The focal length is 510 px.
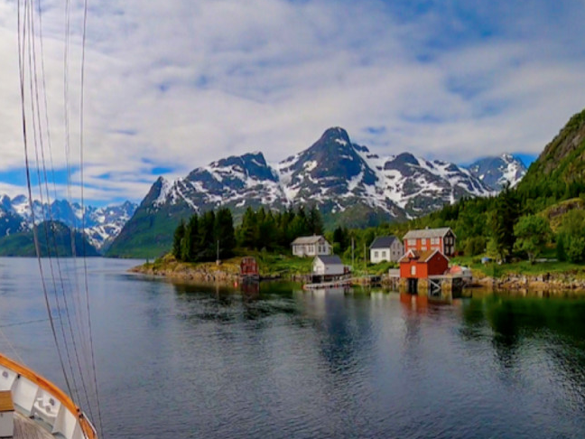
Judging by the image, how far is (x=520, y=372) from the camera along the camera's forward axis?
1441 inches

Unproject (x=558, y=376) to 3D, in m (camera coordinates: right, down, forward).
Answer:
(18.01, 10.66, 35.48)

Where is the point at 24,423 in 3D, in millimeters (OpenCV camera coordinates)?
(-8306, 6321, 15548)

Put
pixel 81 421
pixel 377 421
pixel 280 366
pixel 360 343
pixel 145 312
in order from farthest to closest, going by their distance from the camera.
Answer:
1. pixel 145 312
2. pixel 360 343
3. pixel 280 366
4. pixel 377 421
5. pixel 81 421

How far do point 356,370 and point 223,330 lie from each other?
20186 millimetres

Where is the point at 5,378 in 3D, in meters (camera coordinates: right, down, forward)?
(-10.09, 5.62, 17.61)

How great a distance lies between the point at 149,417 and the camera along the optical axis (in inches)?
1048

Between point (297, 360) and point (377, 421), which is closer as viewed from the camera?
point (377, 421)

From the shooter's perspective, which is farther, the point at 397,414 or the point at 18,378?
the point at 397,414

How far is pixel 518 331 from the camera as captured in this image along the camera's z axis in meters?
51.2

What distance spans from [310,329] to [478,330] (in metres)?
17.1

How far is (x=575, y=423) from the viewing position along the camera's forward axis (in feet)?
87.8

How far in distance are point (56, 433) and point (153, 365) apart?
77.3 ft

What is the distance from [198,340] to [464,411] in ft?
86.8

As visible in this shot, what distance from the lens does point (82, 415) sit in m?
14.0

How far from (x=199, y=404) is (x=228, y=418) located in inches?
116

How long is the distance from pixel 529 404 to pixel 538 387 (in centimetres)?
389

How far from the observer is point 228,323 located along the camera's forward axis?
5757cm

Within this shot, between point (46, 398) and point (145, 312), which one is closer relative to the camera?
point (46, 398)

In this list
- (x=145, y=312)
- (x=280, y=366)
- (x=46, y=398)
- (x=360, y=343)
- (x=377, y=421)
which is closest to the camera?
(x=46, y=398)

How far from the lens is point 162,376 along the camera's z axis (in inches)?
1379

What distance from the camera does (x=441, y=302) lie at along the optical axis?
77337mm

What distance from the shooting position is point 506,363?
128 feet
